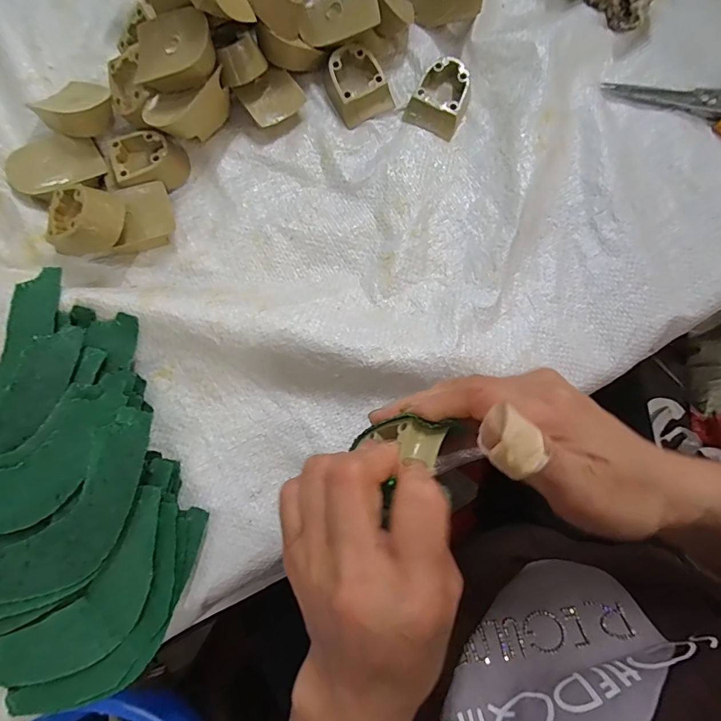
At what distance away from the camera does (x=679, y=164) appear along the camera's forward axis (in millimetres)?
317

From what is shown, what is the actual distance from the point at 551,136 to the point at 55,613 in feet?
1.424

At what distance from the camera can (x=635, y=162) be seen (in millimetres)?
315

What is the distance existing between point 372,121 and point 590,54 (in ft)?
0.581

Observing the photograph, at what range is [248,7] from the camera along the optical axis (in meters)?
0.273

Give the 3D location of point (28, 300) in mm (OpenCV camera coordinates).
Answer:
(-202, -36, 260)

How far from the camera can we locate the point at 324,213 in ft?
0.999

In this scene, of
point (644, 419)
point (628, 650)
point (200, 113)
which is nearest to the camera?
point (628, 650)

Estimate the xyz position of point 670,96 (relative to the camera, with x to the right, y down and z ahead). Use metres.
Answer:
(0.231, -0.196, 0.318)

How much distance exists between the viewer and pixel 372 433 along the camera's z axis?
0.226 metres

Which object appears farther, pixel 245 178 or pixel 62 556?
pixel 245 178

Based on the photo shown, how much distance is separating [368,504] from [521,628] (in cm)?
16.3

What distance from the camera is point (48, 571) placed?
23.5cm

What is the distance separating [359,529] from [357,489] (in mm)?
15

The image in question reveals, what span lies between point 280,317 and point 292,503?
12.4cm

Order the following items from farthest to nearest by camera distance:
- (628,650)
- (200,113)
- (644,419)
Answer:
(644,419) > (200,113) > (628,650)

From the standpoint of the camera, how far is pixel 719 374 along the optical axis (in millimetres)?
819

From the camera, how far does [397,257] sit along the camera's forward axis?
29.5 cm

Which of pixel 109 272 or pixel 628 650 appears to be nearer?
pixel 628 650

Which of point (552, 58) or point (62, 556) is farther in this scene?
point (552, 58)

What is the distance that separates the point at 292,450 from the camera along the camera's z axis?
0.275 meters

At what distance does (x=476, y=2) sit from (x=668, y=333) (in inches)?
10.85

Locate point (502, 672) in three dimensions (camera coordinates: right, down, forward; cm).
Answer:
(7.8, 17.1, 23.4)
